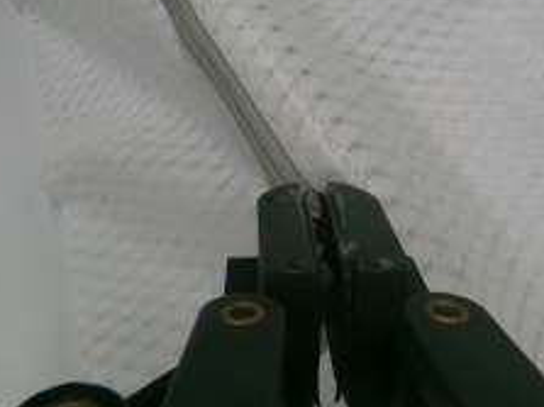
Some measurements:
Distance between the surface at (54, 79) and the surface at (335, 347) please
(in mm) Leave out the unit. 161
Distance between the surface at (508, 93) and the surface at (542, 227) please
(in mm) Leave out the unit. 41
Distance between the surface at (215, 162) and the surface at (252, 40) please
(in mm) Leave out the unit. 34
